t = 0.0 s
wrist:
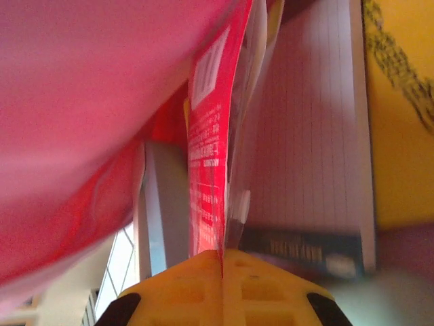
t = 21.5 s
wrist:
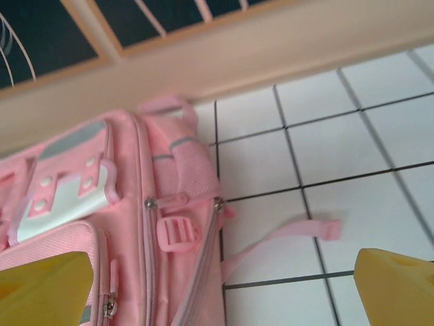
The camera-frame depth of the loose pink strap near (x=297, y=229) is 11.2 inches.
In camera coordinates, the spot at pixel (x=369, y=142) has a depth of 12.7 inches.
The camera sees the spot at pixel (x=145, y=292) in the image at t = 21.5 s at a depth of 8.0 inches.
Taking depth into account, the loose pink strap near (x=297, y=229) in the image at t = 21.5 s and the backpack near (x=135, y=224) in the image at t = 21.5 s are 6.5 inches apart.
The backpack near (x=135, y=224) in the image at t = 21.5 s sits 9.5 inches from the camera.
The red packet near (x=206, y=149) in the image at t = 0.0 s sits 4.4 inches from the camera.
